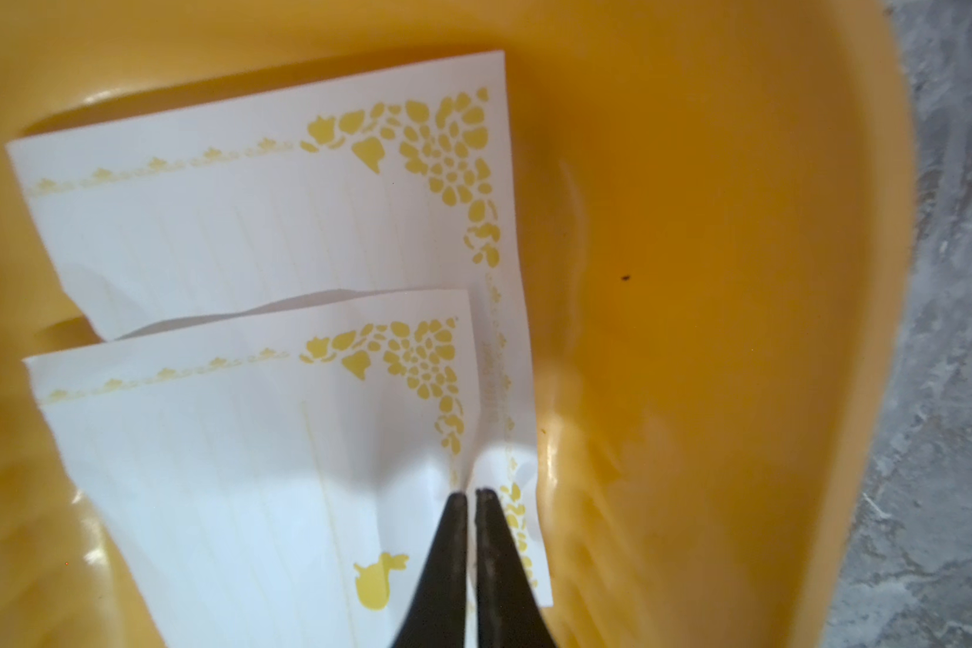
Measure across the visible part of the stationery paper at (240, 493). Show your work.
Actual size ≈ 9.2 cm
Opposite edges: (101, 515), (470, 457)
Size in the image = √((470 - 101)² + (515 - 457)²) = 374 px
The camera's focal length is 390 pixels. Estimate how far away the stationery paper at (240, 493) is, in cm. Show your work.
Distance = focal length · actual size / size in the image = 390 · 9.2 / 374 = 9.6 cm
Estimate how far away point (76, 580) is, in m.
0.102
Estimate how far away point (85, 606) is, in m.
0.104
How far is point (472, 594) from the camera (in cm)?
7.6
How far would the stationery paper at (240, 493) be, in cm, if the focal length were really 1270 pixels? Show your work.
Distance = focal length · actual size / size in the image = 1270 · 9.2 / 374 = 31.2 cm
